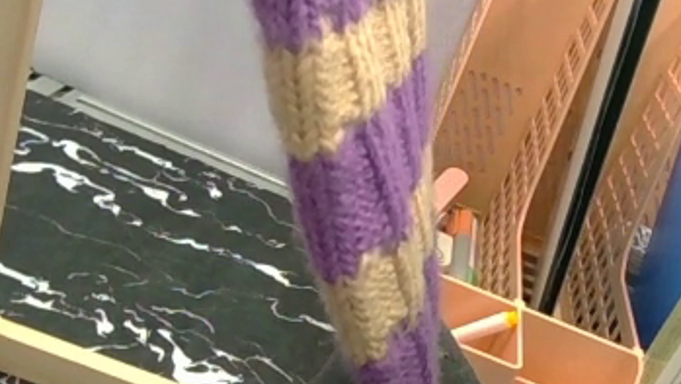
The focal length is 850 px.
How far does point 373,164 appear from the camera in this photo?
0.250ft

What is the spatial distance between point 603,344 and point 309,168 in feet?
1.507

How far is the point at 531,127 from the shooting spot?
696mm

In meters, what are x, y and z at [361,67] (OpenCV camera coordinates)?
(0.002, -0.010, 0.072)

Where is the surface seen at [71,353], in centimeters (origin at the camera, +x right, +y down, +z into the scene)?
(-13.6, 8.3, 43.9)

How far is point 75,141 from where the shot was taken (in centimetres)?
66.6

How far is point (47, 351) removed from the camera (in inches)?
17.14

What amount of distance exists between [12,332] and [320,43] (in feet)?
1.356

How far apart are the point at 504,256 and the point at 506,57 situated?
187mm

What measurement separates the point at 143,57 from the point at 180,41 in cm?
3.9

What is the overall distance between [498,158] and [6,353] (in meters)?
0.436

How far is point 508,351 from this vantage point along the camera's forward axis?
0.472m

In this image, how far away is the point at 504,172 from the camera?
2.399 ft

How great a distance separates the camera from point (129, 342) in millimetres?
496

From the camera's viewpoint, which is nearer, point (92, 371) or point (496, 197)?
point (92, 371)

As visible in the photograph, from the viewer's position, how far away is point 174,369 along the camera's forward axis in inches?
19.22

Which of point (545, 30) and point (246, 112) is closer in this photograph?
point (545, 30)

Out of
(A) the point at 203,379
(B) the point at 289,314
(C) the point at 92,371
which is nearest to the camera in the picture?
(C) the point at 92,371

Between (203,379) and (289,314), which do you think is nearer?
(203,379)

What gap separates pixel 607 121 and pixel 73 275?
1.085 ft

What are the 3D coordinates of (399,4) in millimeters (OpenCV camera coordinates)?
(5, -17, 76)

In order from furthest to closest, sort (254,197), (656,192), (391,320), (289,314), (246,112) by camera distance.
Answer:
(246,112), (254,197), (656,192), (289,314), (391,320)

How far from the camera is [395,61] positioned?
0.076 m
